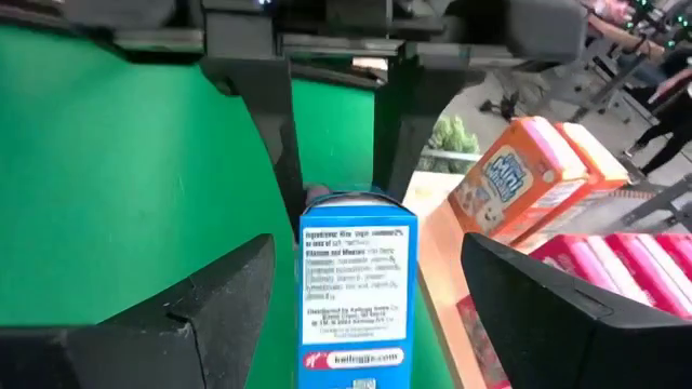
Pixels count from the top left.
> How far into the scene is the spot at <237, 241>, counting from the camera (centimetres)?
~43.9 centimetres
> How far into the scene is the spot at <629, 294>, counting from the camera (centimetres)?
~21.0 centimetres
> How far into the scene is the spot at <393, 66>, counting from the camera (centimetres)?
~14.8 centimetres
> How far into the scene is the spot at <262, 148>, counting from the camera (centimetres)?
~55.5 centimetres
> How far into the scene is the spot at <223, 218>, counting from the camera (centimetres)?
~45.1 centimetres
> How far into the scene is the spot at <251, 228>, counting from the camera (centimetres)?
~45.8 centimetres
